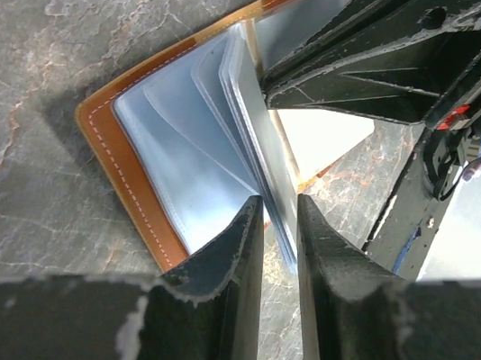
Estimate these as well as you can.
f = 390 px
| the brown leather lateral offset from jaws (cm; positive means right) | -6.3 |
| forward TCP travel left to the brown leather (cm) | 1.3 |
